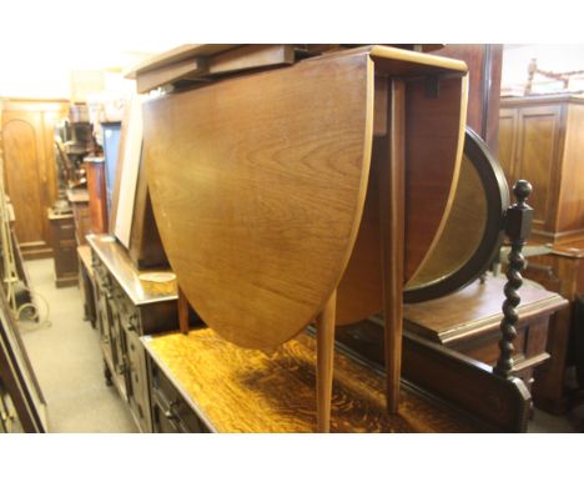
Need depth of the point at (547, 371) from the camera. Roughly is fine. -> roughly 11 ft
Farther one, the wooden upright post at (392, 240) or the wooden cabinet at (127, 322)? -> the wooden cabinet
How far away does the point at (545, 410) sit from the point where this was shot? Roughly is fine. -> roughly 11 ft
the depth at the point at (439, 89)? Roughly is fine. -> roughly 5 ft
What's the as-the-crow-flies distance from the wooden cabinet at (127, 322) to the wooden upright post at (392, 240)? Roughly is fine. -> roughly 4 ft
Looking at this photo, what's the depth of the point at (247, 106)? Roughly is fine. -> roughly 5 ft
